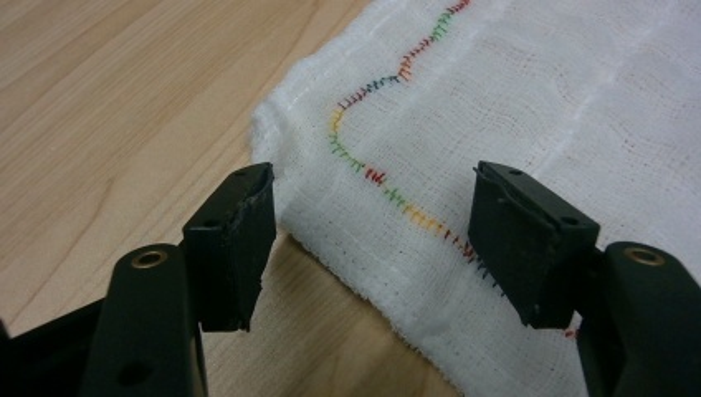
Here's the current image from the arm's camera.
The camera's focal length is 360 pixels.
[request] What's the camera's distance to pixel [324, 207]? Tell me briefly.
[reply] 10.8 centimeters, roughly.
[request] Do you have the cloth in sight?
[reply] Yep.
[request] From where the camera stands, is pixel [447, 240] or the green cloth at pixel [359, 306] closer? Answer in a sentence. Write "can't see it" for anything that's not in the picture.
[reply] can't see it
